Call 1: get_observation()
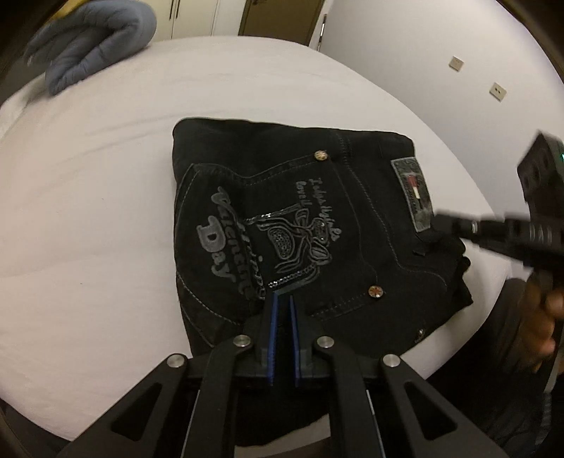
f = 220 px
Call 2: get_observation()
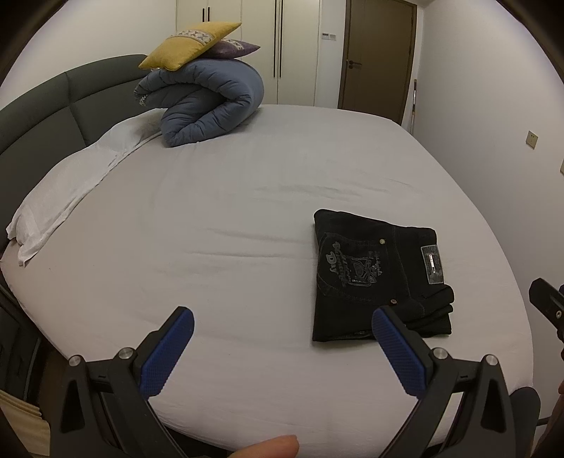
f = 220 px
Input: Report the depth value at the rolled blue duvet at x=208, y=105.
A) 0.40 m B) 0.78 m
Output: B) 0.78 m
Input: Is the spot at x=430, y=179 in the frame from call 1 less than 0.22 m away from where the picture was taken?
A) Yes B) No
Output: B) No
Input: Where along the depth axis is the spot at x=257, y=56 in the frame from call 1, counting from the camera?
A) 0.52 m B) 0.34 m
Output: A) 0.52 m
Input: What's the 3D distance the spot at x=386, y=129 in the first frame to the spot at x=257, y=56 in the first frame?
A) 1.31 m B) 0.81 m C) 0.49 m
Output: C) 0.49 m
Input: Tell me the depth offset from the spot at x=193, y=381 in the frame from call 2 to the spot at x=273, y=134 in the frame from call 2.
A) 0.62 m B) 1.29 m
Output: A) 0.62 m
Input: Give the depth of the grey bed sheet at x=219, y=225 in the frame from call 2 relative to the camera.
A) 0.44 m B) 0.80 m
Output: A) 0.44 m
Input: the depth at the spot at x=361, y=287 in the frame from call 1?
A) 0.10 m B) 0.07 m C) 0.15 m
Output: C) 0.15 m
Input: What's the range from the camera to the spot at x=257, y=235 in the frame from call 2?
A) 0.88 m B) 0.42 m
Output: B) 0.42 m
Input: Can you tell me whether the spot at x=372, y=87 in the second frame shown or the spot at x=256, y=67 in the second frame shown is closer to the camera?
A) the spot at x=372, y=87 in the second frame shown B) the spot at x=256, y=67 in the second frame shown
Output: B) the spot at x=256, y=67 in the second frame shown
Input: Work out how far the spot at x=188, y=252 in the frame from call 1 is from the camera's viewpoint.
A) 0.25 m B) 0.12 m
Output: B) 0.12 m
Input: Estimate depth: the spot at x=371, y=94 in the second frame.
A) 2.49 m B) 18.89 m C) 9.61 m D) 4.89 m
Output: A) 2.49 m
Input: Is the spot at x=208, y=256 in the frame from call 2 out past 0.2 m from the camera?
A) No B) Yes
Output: B) Yes
